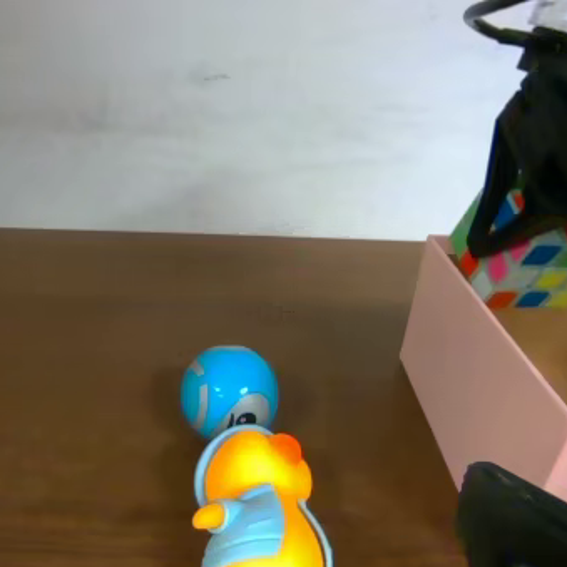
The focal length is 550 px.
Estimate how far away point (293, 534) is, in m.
0.23
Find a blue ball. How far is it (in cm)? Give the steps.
Pixel: (228, 382)
Endpoints: (181, 398), (275, 381)
Span in the image = sqrt((275 - 181)**2 + (398 - 381)**2) = 96 px
Physical span ~ 5.7 cm
Distance = focal length * physical span / span in the image = 550 * 5.7 / 96 = 32.7 cm
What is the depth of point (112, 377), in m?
0.40
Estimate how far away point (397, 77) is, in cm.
54.0
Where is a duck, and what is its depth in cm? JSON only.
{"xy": [268, 557], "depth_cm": 22.2}
